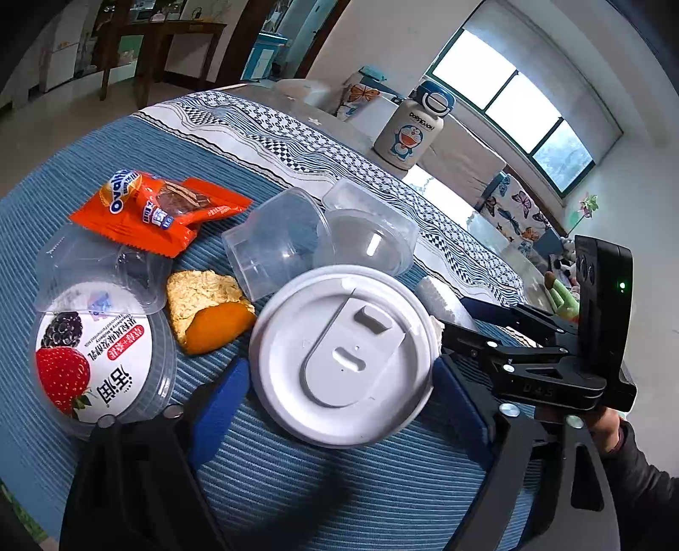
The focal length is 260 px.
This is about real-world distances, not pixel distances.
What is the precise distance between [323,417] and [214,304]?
77 millimetres

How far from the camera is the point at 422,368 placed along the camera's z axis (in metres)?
0.11

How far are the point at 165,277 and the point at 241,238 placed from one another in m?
0.05

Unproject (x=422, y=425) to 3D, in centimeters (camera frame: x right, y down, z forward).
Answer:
(5.7, 9.5, 15.8)

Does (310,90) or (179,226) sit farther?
(310,90)

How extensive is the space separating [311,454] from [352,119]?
1.28 m

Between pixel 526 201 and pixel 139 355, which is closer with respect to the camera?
pixel 139 355

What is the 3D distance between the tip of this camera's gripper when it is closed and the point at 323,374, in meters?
0.03

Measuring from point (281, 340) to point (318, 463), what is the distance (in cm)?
7.4

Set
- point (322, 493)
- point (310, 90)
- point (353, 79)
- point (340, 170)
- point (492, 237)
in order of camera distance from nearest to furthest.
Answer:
point (322, 493) → point (340, 170) → point (492, 237) → point (310, 90) → point (353, 79)

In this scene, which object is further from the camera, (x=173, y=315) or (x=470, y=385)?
(x=173, y=315)

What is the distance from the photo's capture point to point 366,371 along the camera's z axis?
0.11 metres

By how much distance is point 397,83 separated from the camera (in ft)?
4.80

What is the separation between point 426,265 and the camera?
0.27 m

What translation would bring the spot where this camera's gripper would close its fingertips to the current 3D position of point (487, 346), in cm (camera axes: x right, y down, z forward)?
(8.6, -0.2, 0.2)

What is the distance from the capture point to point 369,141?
42.8cm

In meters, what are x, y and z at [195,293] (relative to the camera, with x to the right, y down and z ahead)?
(-0.074, 0.002, 0.120)

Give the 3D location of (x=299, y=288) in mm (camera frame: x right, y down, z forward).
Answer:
(-17, 0, 110)

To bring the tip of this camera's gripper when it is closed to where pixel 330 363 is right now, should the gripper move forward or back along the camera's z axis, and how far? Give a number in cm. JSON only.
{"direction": "back", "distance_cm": 2.5}

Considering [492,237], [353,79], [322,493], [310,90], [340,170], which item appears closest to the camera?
[322,493]

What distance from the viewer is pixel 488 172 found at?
1562 millimetres

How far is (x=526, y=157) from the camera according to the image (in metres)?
1.96

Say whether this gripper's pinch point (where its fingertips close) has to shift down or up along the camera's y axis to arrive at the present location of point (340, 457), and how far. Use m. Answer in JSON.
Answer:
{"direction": "down", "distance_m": 0.059}

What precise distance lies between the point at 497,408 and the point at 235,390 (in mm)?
98

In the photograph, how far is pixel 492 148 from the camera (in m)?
2.01

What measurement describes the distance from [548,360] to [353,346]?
12.3cm

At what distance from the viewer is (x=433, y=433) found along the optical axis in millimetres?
158
